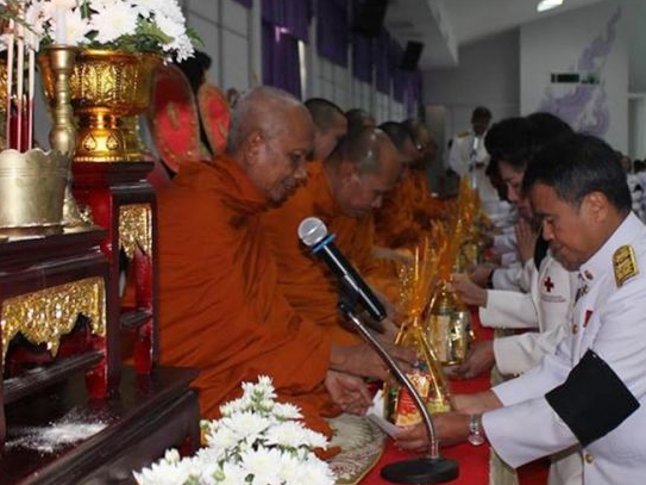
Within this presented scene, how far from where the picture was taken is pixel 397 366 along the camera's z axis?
185 centimetres

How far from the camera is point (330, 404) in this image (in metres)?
2.25

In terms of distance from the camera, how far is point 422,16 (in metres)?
13.1

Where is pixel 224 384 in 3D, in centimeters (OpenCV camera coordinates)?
(-20, 28, 203)

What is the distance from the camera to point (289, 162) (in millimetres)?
2362

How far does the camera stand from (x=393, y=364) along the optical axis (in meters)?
1.80

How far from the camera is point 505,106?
20461mm

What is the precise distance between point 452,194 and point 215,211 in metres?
6.82

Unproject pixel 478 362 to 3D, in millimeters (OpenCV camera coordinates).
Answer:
(414, 319, 2682)

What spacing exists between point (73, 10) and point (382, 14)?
10036mm

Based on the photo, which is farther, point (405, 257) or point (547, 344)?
point (405, 257)

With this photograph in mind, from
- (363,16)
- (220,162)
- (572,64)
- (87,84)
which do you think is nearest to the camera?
(87,84)

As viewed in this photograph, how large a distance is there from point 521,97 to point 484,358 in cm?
1769

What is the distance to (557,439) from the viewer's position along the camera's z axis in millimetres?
1906

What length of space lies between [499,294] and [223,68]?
345 cm

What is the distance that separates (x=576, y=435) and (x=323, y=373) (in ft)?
1.71

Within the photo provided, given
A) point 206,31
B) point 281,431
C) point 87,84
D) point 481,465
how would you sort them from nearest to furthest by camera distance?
point 281,431, point 87,84, point 481,465, point 206,31

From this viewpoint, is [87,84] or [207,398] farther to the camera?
[207,398]

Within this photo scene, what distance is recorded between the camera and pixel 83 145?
63.0 inches

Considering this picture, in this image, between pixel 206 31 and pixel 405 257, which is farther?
pixel 206 31

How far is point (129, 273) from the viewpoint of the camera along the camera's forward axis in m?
1.83

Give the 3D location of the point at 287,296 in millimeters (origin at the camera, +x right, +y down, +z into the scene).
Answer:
(-102, 154, 2918)

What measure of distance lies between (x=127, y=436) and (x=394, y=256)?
10.8 ft
